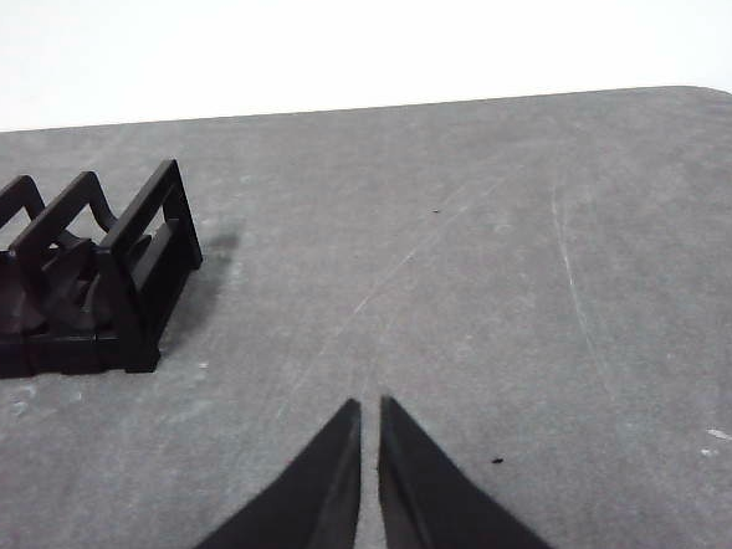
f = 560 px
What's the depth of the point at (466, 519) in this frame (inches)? Looks like 2.9 in.
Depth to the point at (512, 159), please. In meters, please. Somewhere near 0.530 m.
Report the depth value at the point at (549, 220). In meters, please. The point at (549, 220) sits about 0.427 m away.
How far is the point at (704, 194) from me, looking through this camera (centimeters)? 44.8 cm.
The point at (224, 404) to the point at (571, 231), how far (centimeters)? 27.4 cm or so.
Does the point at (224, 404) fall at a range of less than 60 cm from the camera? yes
